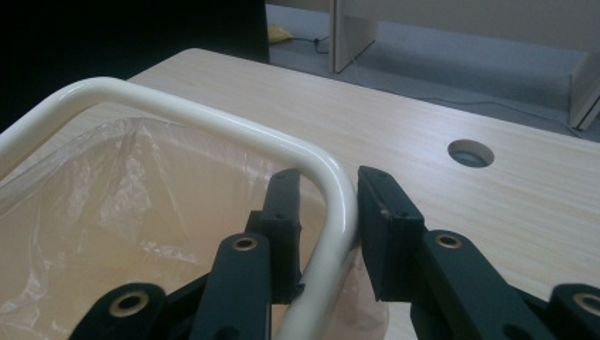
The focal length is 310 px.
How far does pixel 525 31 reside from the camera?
1247 millimetres

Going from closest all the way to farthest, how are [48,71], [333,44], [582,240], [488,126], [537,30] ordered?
[582,240] < [488,126] < [48,71] < [537,30] < [333,44]

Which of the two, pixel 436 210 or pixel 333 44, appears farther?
pixel 333 44

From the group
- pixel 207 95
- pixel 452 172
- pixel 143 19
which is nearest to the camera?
pixel 452 172

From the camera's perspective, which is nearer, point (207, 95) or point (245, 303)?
point (245, 303)

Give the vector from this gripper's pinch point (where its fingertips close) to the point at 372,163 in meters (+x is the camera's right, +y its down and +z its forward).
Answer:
(0.075, -0.014, 0.238)

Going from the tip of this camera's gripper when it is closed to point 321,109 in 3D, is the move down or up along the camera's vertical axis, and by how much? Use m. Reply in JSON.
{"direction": "up", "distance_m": 0.091}

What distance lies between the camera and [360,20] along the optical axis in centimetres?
179.5

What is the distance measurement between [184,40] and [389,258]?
4.234 feet

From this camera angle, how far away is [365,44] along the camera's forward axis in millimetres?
1994

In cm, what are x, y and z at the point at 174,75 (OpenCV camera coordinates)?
(-21.5, -16.3, 52.9)

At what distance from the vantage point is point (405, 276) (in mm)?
76

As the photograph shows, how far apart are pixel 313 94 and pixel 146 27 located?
2.807ft

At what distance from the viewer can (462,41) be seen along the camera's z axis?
204.8cm

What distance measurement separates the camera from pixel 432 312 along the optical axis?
0.219ft

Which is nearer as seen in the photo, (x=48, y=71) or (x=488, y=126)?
(x=488, y=126)

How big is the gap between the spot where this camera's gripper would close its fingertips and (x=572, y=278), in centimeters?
26.2

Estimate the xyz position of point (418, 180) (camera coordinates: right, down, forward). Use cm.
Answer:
(12.7, 1.1, 32.9)

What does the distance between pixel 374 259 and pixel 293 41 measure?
89.41 inches

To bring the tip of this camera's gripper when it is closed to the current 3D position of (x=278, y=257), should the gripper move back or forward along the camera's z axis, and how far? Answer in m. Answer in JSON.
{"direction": "back", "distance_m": 0.040}

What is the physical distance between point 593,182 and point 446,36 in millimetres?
2170

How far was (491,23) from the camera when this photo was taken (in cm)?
128.8

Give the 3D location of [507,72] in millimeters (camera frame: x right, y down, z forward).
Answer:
(1186, -554, 1743)

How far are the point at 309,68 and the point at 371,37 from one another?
512 mm

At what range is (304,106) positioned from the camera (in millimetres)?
440

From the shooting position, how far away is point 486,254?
26.5cm

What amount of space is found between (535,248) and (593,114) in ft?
4.92
